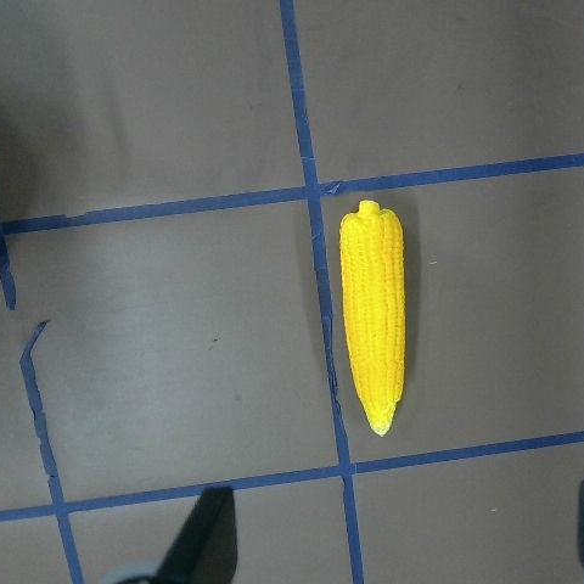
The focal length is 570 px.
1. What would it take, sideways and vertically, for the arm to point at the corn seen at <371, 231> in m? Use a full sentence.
Aiming the tool tip at the corn seen at <371, 231> without moving forward requires 0.007 meters to the left and 0.076 meters up.
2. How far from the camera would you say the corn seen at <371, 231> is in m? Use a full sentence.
The corn seen at <371, 231> is at a depth of 0.410 meters.
